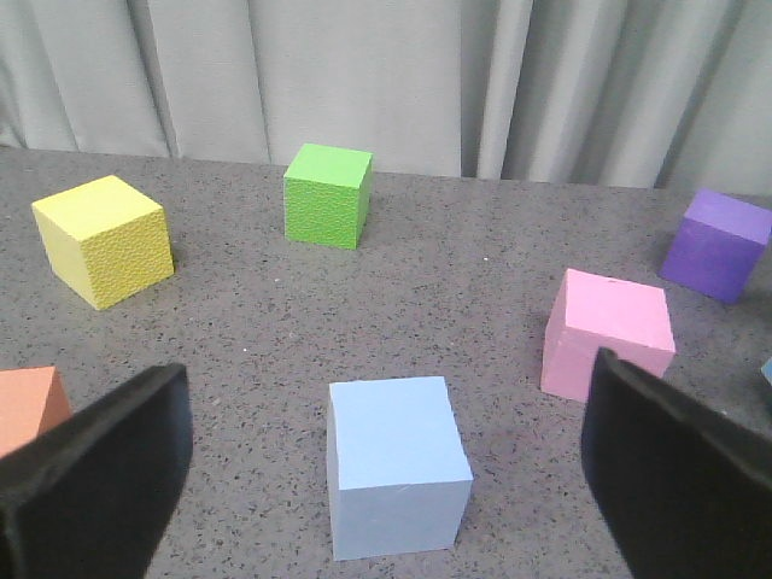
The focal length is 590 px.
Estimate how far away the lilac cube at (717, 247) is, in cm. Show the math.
True size ≈ 7.9 cm
Edge pixels: (699, 290), (738, 201)
Apparent size = √((738 − 699)² + (290 − 201)²) = 97 px
Distance from the camera = focal length × true size / apparent size = 590 × 7.9 / 97 = 48.1 cm
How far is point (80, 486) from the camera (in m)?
0.069
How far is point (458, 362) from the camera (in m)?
0.400
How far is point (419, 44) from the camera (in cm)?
52.6
